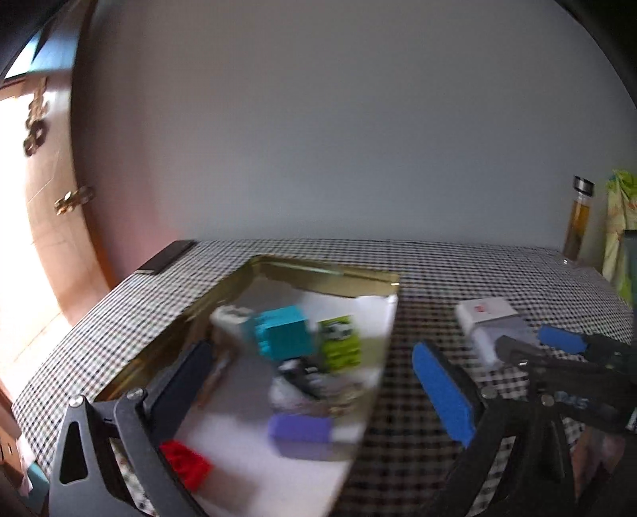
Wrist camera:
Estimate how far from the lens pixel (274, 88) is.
Approximately 0.382m.
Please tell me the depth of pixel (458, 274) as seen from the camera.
Close to 0.344m.
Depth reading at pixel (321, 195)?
Depth: 0.479m.
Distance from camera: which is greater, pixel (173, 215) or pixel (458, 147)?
It would be pixel (173, 215).
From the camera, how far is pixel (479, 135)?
0.342m from the camera.
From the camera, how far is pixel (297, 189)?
It's 0.482m away.
